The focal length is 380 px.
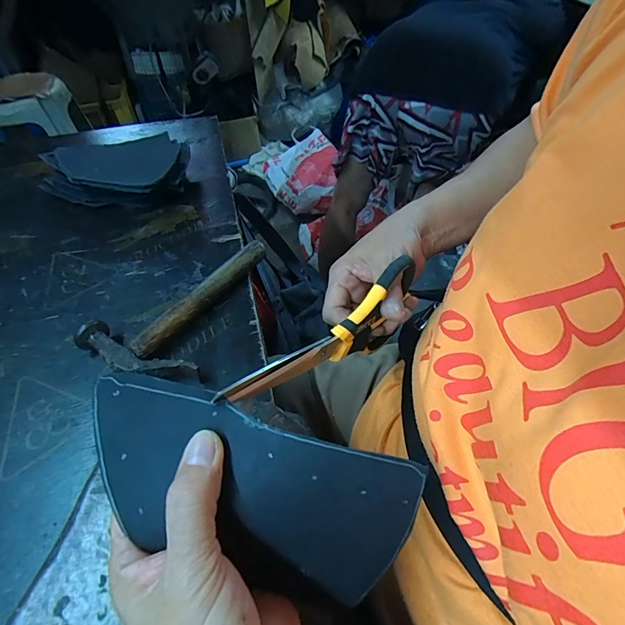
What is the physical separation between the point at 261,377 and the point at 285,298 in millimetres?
659

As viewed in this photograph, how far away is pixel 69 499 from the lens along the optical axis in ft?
0.880

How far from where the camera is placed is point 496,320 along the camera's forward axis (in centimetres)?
19.5

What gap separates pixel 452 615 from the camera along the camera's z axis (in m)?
0.223

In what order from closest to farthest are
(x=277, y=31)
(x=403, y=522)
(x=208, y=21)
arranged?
(x=403, y=522) → (x=208, y=21) → (x=277, y=31)

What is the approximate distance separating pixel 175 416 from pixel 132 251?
0.999 ft

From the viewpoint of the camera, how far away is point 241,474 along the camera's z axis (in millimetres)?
179

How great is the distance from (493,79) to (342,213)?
1.584 feet

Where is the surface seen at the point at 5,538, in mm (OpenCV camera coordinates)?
(-204, 150, 253)

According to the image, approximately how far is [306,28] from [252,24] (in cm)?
21.4

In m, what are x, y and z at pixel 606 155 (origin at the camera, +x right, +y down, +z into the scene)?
(0.131, -0.070, 0.169)

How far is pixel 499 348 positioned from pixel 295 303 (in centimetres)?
71.3

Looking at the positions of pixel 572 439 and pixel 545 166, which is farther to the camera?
pixel 545 166

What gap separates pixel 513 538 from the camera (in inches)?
6.20

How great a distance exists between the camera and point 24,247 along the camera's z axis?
1.451ft

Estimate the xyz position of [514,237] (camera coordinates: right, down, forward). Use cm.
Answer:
(10.8, -4.0, 20.2)

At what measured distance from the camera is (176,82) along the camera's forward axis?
1.831 metres

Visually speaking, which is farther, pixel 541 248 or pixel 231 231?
pixel 231 231

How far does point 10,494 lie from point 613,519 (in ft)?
1.159

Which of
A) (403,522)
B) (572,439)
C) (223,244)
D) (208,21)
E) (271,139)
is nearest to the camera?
(572,439)

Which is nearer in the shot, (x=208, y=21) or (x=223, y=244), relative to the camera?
(x=223, y=244)

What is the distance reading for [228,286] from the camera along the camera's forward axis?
0.376 m

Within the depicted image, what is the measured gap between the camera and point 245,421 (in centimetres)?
18.7
